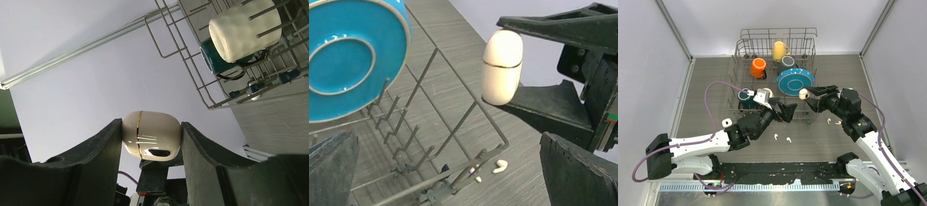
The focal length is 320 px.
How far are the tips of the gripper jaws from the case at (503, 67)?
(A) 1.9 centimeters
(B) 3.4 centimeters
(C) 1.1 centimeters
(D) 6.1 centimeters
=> (D)
